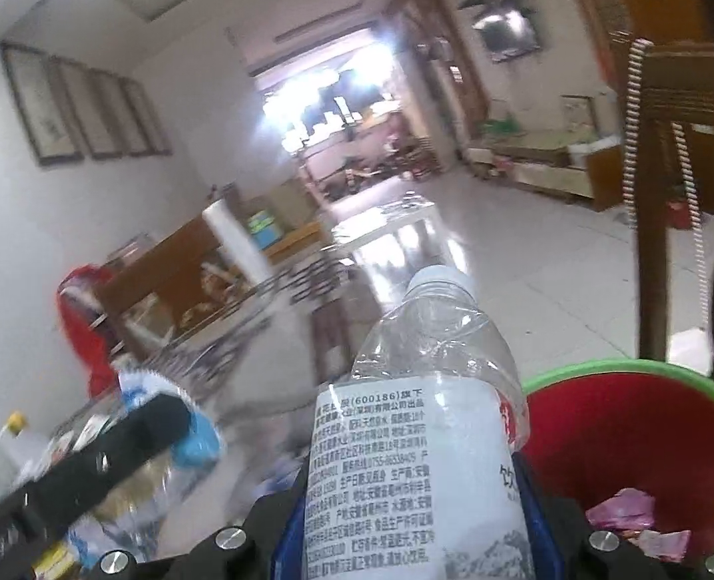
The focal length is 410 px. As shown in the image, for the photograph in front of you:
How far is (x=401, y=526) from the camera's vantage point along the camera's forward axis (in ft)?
0.24

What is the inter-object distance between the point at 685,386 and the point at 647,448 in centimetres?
9.8

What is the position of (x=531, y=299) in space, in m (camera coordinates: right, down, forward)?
(0.750, 0.028, 1.668)

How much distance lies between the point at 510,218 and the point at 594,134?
2.745ft

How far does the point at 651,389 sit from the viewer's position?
290mm

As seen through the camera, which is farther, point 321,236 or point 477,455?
point 321,236

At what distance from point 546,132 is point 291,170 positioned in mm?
2275

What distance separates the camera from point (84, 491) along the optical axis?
0.10 m

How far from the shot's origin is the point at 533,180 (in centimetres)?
274.3

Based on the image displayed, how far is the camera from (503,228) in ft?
8.23

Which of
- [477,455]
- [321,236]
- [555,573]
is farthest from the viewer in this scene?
[321,236]

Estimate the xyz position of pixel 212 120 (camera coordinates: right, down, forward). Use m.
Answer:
(-1.324, -1.553, 3.311)

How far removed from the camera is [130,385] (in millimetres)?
160

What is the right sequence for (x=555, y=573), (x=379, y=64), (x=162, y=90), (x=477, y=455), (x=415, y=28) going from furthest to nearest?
(x=379, y=64) > (x=415, y=28) > (x=162, y=90) > (x=477, y=455) > (x=555, y=573)

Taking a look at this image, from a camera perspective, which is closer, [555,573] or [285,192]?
[555,573]

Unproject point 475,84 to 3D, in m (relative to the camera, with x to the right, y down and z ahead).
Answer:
(1.062, -2.071, 3.559)

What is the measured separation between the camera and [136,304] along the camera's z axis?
2.720 ft

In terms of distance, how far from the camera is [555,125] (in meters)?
2.71

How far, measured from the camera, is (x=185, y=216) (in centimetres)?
276.7

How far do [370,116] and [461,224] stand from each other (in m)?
2.94

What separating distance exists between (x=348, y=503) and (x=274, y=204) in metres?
3.44

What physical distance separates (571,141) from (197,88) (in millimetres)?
2979

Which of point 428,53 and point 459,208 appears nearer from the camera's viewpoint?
point 459,208
